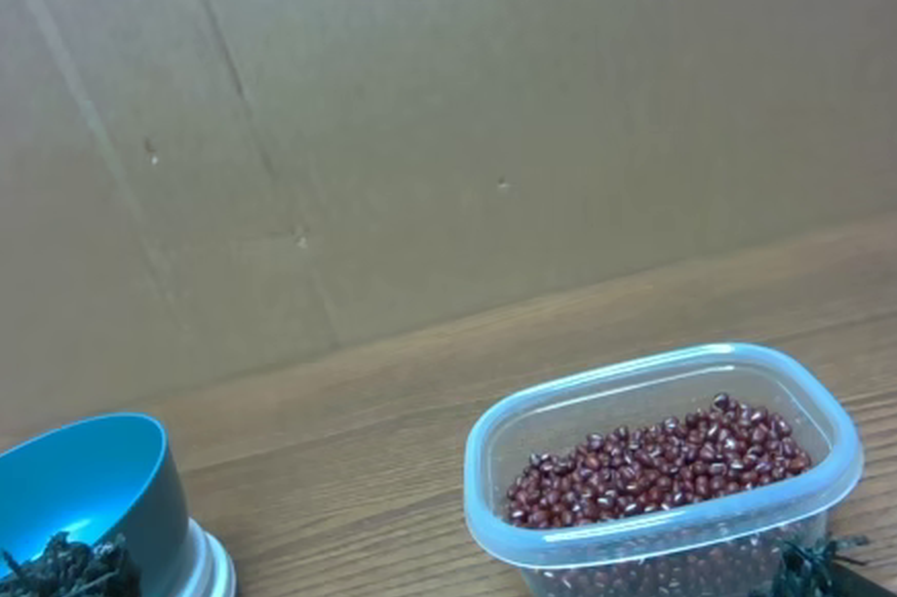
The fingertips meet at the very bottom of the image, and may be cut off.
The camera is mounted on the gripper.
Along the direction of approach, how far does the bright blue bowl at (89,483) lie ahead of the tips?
259mm.
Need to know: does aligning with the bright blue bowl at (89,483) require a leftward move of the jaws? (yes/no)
Yes.
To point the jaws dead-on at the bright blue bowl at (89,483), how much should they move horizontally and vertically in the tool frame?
Left by 224mm, down by 181mm.
